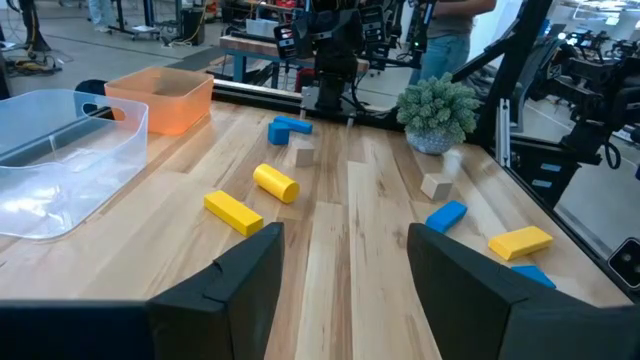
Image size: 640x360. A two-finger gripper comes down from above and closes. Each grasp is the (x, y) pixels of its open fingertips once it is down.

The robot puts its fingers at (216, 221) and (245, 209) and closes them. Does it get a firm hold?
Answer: Yes

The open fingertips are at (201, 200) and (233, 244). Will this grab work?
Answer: No

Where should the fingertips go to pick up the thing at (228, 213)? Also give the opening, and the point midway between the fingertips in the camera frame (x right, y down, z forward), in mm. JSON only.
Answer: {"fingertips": [[209, 224], [251, 206]], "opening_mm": 58, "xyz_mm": [-104, 37, 372]}

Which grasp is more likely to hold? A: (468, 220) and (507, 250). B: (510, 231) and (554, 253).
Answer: B

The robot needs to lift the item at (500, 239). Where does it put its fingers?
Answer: [[499, 230], [543, 262]]

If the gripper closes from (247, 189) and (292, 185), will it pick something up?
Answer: Yes

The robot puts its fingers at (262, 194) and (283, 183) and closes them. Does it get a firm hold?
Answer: Yes

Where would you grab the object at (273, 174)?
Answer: [[244, 190], [302, 188]]

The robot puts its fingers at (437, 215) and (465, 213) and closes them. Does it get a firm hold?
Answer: No

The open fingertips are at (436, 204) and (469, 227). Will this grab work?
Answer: Yes

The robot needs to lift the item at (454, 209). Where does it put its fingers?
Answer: [[431, 210], [462, 227]]

